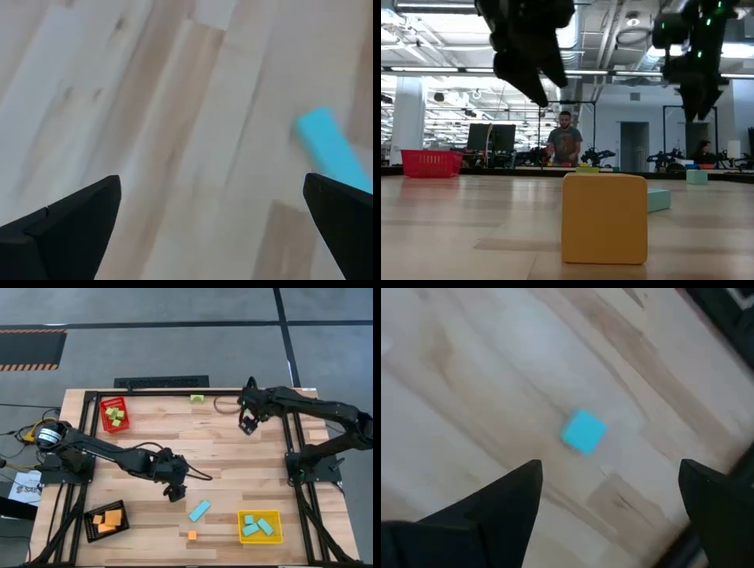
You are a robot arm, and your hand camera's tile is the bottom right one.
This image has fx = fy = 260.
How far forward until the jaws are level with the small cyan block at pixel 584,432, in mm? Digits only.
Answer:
110
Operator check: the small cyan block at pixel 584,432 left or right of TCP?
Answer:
left
